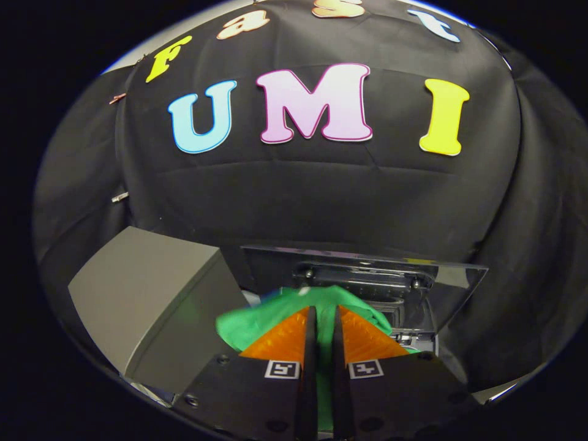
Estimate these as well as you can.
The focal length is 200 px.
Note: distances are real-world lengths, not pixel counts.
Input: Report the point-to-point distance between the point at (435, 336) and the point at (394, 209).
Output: ~0.507 m
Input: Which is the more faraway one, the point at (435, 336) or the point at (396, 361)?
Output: The point at (435, 336)
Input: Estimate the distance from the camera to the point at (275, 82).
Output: ~0.507 m
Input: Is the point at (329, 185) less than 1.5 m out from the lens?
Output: Yes
